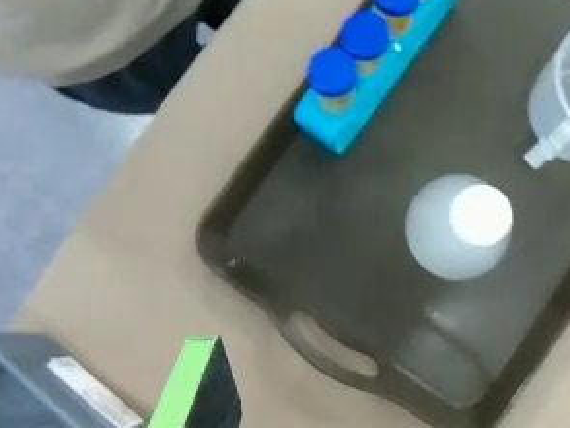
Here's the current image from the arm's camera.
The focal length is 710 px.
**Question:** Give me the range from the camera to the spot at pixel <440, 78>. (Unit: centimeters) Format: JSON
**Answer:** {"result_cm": 57.3}

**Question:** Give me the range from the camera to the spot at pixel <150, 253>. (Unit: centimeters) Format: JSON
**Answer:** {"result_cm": 60.0}

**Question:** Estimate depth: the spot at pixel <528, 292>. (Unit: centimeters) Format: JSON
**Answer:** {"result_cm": 55.0}

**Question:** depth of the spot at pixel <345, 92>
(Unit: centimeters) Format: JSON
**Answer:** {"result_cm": 47.3}

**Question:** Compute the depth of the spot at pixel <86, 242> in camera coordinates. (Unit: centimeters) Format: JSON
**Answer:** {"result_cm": 60.9}

